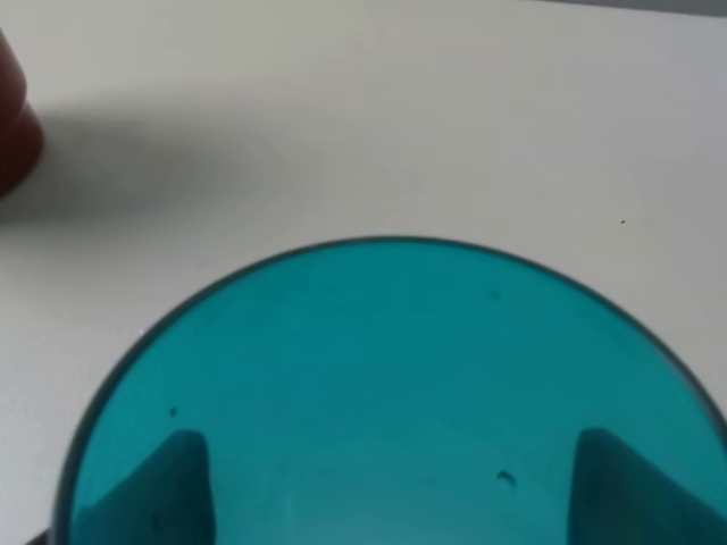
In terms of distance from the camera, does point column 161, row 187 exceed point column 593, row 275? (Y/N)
Y
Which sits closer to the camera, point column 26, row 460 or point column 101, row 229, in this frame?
point column 26, row 460
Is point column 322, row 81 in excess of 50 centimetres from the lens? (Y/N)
N
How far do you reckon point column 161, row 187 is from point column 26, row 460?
10.4 centimetres
